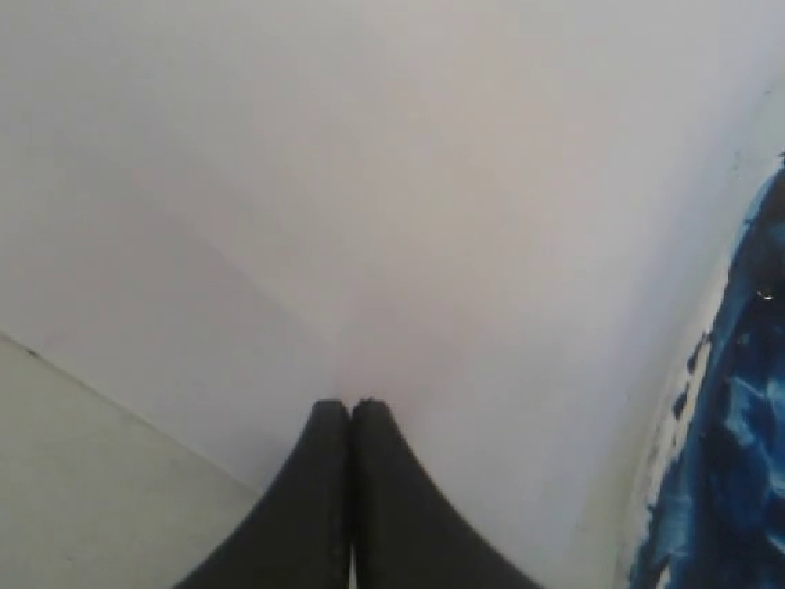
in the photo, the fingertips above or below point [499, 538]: above
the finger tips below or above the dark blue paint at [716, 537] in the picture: above
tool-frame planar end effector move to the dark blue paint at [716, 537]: 8.5 cm right / 4.1 cm down
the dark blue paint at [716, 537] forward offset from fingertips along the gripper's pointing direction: 2.6 cm
